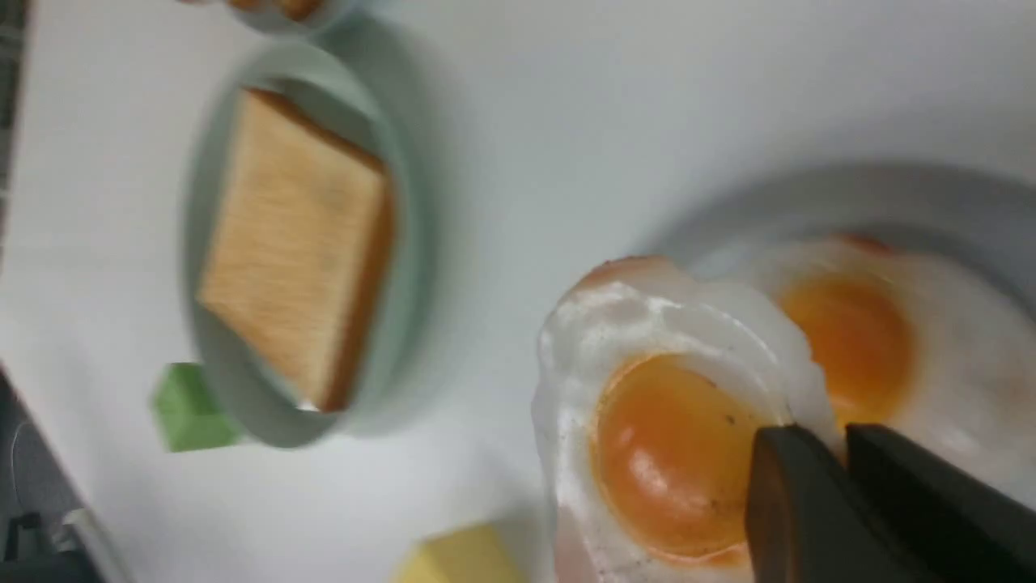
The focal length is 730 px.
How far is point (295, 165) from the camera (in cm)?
33.0
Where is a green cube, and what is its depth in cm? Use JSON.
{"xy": [196, 426], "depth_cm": 37.7}
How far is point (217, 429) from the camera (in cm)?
38.9
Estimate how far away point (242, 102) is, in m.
0.373
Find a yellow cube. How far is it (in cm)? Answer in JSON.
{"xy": [462, 557], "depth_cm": 26.5}
